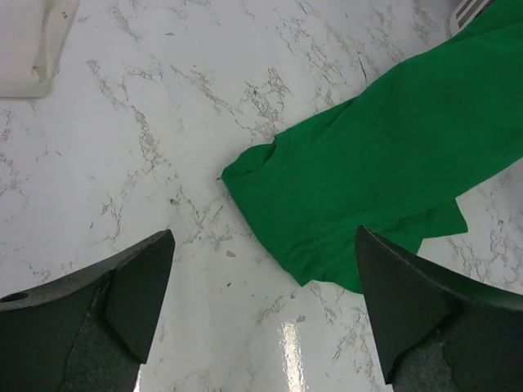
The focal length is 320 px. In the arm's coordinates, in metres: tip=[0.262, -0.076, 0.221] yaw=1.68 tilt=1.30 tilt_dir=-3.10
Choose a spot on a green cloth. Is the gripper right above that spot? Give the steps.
Green cloth: pixel (384, 162)
Spot straight below the gripper: (219, 293)
Gap right in the image ≈ 0.206 m
Gap up in the image ≈ 0.170 m
Image right, in the arm's axes = (cos(yaw), sin(yaw)) = (cos(1.68), sin(1.68)) = (-0.109, 0.994)
Image up, in the arm's axes = (-sin(yaw), cos(yaw)) = (-0.994, -0.109)
Move = gap right × image right + gap up × image up = 0.206 × (-0.109, 0.994) + 0.170 × (-0.994, -0.109) = (-0.191, 0.186) m
Target = tip + move = (0.262, -0.076) + (-0.191, 0.186) = (0.071, 0.110) m
Distance to move = √((-0.191)² + 0.186²) = 0.267 m
Lined up (within 0.02 m)? 0.267 ≥ 0.02, so no
